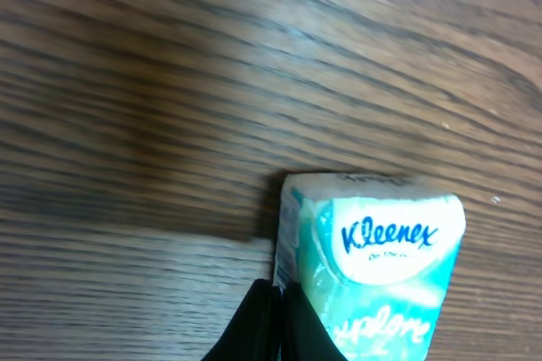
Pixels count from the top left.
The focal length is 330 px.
> Move the end effector until it points at the Kleenex tissue pack — how far in each direction, sideways and vertical? (Unit: centimetres) A rough figure will do.
right: 3 cm / up: 2 cm
